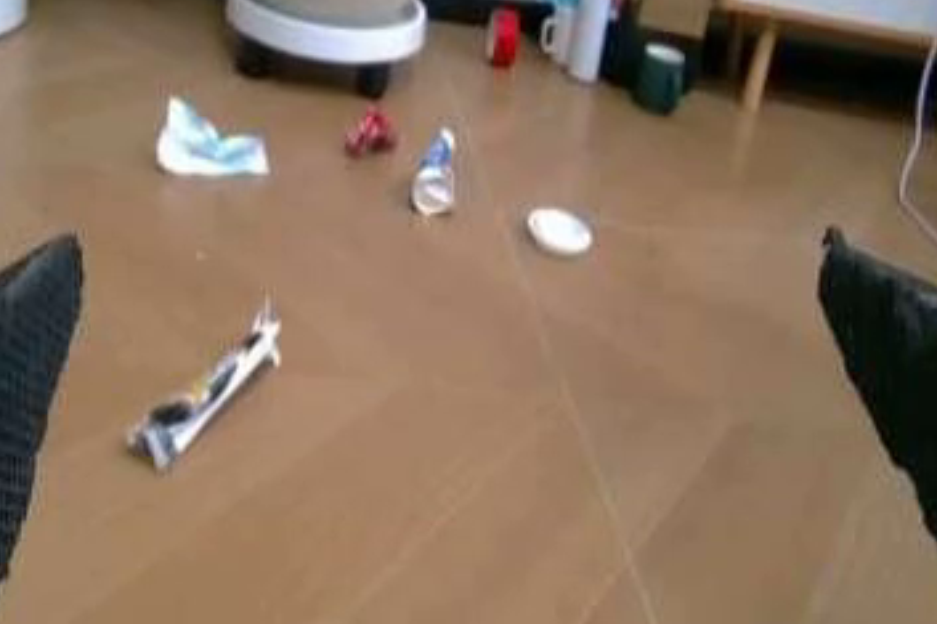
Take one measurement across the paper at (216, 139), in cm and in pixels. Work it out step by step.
True size ≈ 15.5 cm
Endpoints: (160, 135), (264, 144)
Size in the image = √((264 - 160)² + (144 - 135)²) = 104 px
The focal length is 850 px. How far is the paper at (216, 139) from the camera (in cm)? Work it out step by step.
Distance from the camera = focal length × true size / size in the image = 850 × 15.5 / 104 = 126.7 cm
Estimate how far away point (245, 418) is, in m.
0.879
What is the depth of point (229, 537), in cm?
75.7
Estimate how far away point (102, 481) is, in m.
0.784
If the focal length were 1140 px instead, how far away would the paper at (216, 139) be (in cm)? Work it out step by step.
Distance from the camera = focal length × true size / size in the image = 1140 × 15.5 / 104 = 169.9 cm
